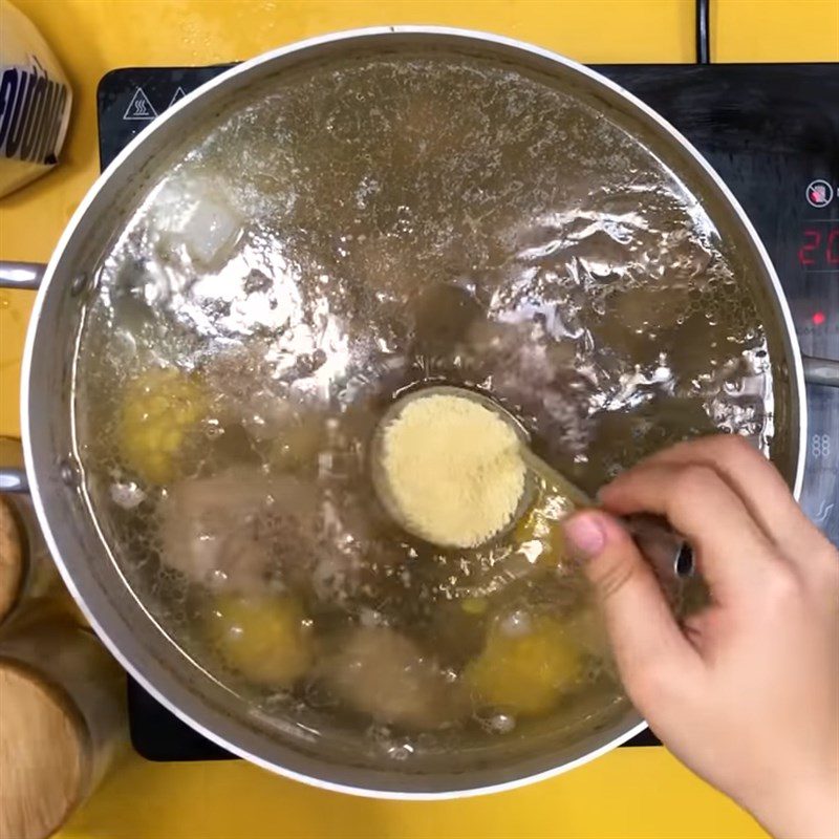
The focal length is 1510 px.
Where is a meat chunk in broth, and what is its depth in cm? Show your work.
Location: (230, 526)
Edges: (162, 557), (312, 489)
Span in pixels = sqrt((312 - 162)**2 + (557 - 489)**2) = 165 px
Physical span ~ 6.2 cm
Depth = focal length * physical span / span in pixels = 1510 * 6.2 / 165 = 56.7 cm
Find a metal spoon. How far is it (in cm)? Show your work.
Location: (641, 526)
Edges: (380, 420), (691, 555)
Span in pixels = sqrt((691 - 380)**2 + (555 - 420)**2) = 339 px
Physical span ~ 12.6 cm
Depth = focal length * physical span / span in pixels = 1510 * 12.6 / 339 = 56.1 cm
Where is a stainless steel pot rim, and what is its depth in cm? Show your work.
Location: (52, 272)
Edges: (215, 738), (509, 41)
Span in pixels = sqrt((509 - 215)**2 + (738 - 41)**2) = 756 px
Physical span ~ 26.9 cm
Depth = focal length * physical span / span in pixels = 1510 * 26.9 / 756 = 53.7 cm
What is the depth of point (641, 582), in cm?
49.0
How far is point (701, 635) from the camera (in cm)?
49.6
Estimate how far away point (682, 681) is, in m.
0.487
